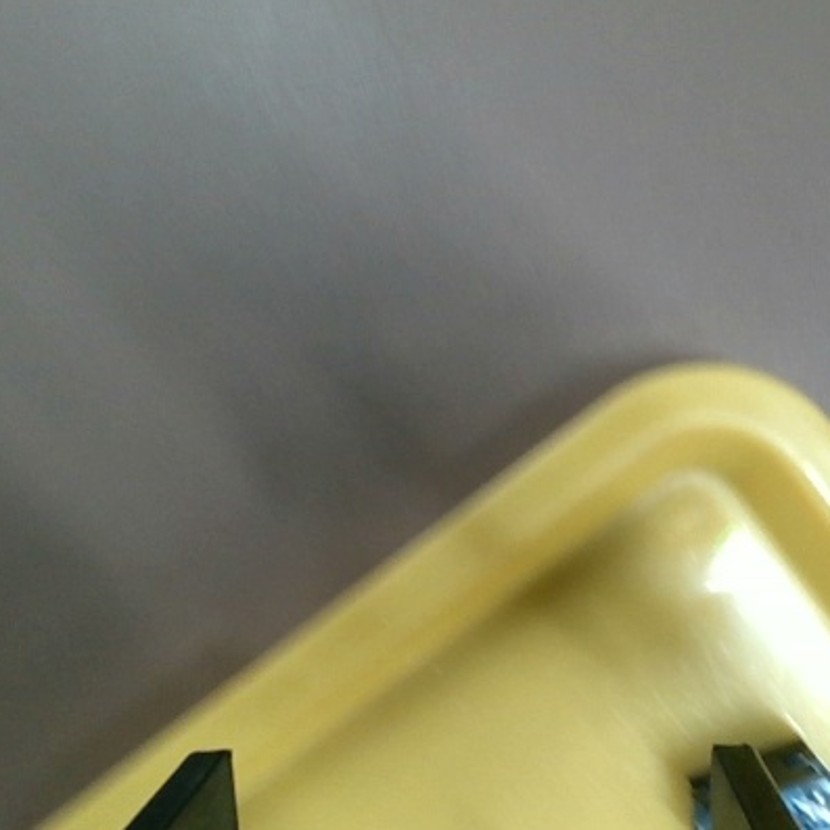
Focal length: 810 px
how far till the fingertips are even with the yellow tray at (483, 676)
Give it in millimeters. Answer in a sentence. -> The gripper's remaining advance to be level with the yellow tray at (483, 676) is 56 millimeters.
